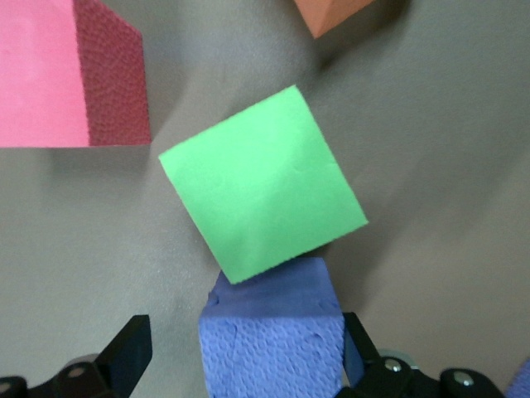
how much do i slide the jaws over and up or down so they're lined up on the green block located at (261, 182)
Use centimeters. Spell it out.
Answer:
right by one centimetre, up by seven centimetres
